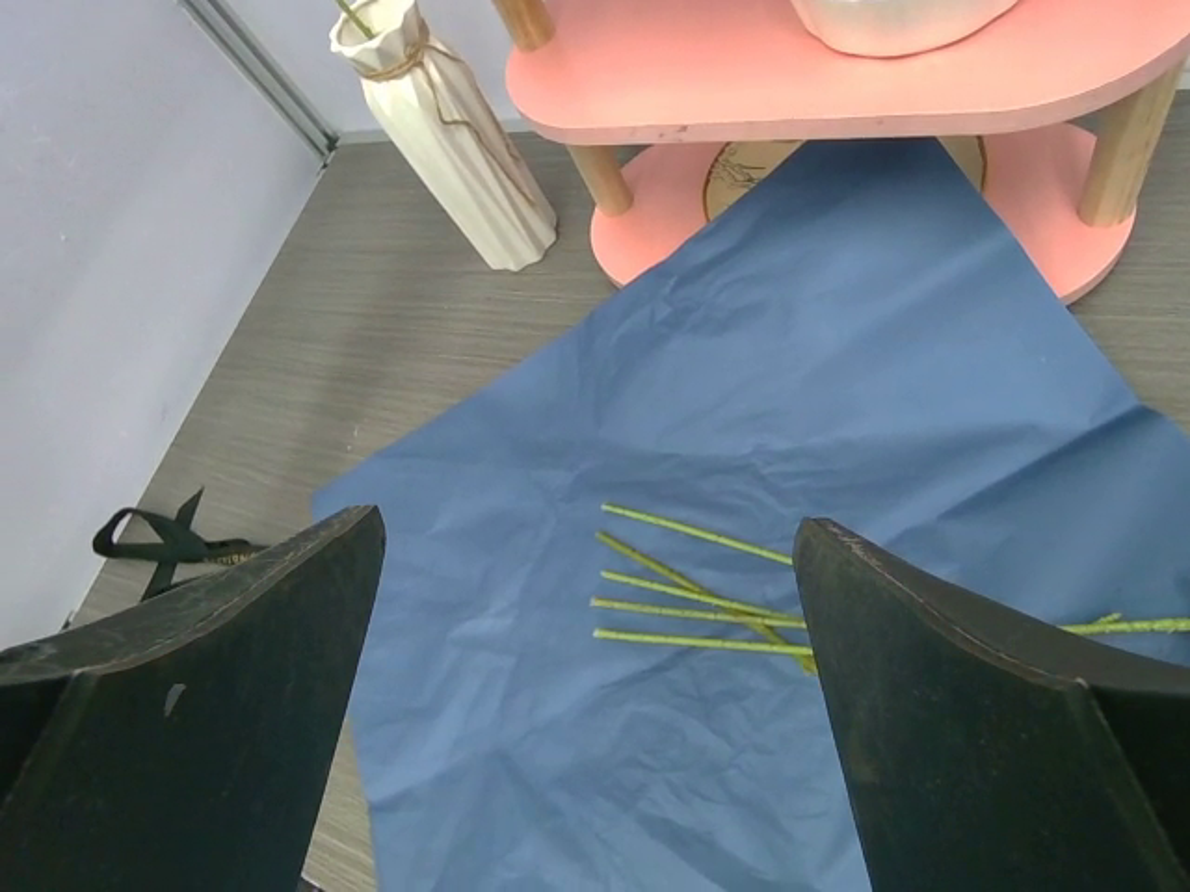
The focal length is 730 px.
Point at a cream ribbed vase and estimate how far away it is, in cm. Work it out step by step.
Pixel: (423, 93)
Edge pixels: (409, 160), (486, 102)
Size in pixels = √((486 - 409)² + (160 - 102)²) = 96 px
True size ≈ 7.5 cm
Depth = focal length · true size / size in pixels = 730 · 7.5 / 96 = 57.0 cm
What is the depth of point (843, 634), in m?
0.12
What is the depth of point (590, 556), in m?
0.53
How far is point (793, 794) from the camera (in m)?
0.41
